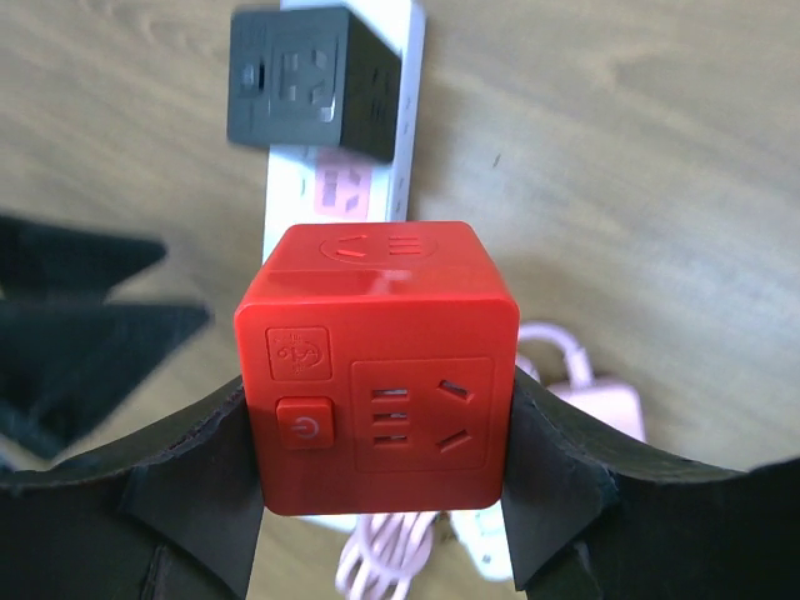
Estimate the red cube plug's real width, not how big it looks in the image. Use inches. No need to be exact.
That'd be about 2 inches.

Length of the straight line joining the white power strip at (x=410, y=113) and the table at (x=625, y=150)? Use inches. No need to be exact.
~4 inches

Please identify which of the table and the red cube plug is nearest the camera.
I'd say the red cube plug.

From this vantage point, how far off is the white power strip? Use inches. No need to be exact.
The camera is 11 inches from the white power strip.

